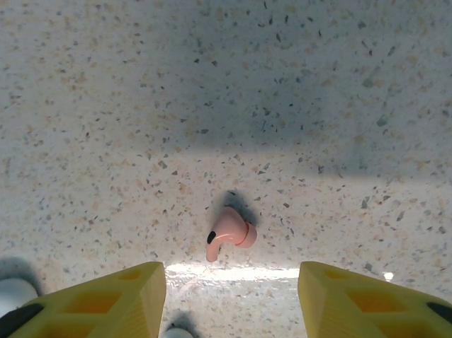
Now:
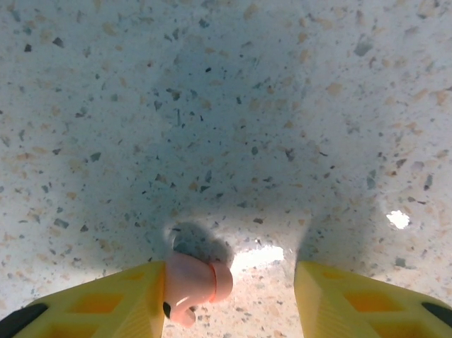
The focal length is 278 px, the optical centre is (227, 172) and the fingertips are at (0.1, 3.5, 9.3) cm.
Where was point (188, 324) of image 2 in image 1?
[215, 258]
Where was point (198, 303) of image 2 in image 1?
[230, 243]
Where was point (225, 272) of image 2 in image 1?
[253, 230]
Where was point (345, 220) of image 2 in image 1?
[341, 223]
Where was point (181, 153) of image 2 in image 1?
[256, 146]
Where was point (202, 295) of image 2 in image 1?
[236, 237]
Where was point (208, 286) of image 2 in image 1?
[242, 232]
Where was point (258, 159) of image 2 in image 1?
[300, 166]
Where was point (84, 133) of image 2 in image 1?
[204, 115]
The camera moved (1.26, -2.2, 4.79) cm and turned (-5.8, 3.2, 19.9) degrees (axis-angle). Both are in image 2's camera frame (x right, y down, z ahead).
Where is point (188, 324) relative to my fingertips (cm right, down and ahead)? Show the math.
Same point in image 1: (215, 258)
Lens distortion: small
Without the rotation = (215, 258) rotated by (5.8, -3.2, -19.9) degrees = (225, 230)
Shift in y = 230 - 324 = -94 px
Pixels from centre = 230 - 172 = 58 px
Depth = (focal length * move down - pixels from centre * move ahead) / shift = (278 * (-2.2) - 58 * 4.79) / (-94) = (-611.6 - 277.82) / (-94) = -889.42 / (-94) = 9.5 cm
Right of the camera = (x - centre x) * depth / focal length = (188 - 227) * 9.5 / 278 = -1.3 cm
Down from the camera = (y - centre y) * depth / focal length = (324 - 172) * 9.5 / 278 = 5.2 cm
Offset = (right, down, depth) - fingertips = (-1.3, 5.2, 9.5) - (0.1, 3.5, 9.3) = (-1.4, 1.7, 0.2) cm
Would the fingertips close on that exact spot? maybe
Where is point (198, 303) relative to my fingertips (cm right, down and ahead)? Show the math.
Same point in image 1: (230, 243)
Lens distortion: small
Without the rotation = (230, 243) rotated by (5.8, -3.2, -19.9) degrees = (234, 212)
Shift in y = 212 - 303 = -91 px
Pixels from centre = 212 - 172 = 40 px
Depth = (focal length * move down - pixels from centre * move ahead) / shift = (278 * (-2.2) - 40 * 4.79) / (-91) = (-611.6 - 191.6) / (-91) = -803.2 / (-91) = 8.8 cm
Right of the camera = (x - centre x) * depth / focal length = (198 - 227) * 8.8 / 278 = -0.9 cm
Down from the camera = (y - centre y) * depth / focal length = (303 - 172) * 8.8 / 278 = 4.1 cm
Offset = (right, down, depth) - fingertips = (-0.9, 4.1, 8.8) - (0.1, 3.5, 9.3) = (-1.0, 0.6, -0.5) cm
Would the fingertips close on that exact spot? yes
